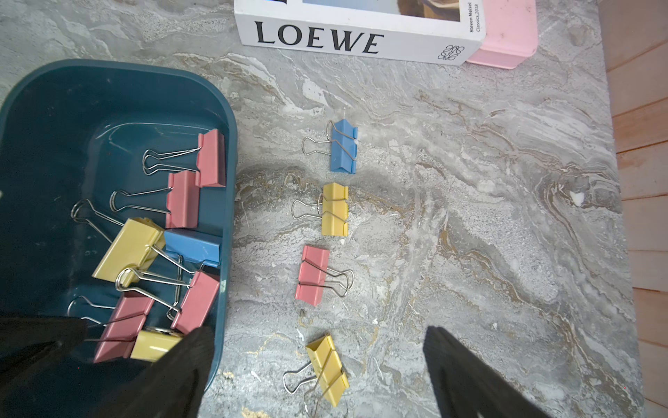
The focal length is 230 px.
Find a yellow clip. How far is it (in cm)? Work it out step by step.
Position in the image: (326, 369)
Edge pixels: (316, 376), (343, 366)
Span in pixels = √((343 - 316)² + (376 - 366)²) = 29 px
Physical span ≈ 3.0 cm
Distance from the camera = focal length × physical span / span in pixels = 230 × 3.0 / 29 = 23.8 cm
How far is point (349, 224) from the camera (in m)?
0.26
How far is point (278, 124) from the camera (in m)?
0.26
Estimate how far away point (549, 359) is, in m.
0.27
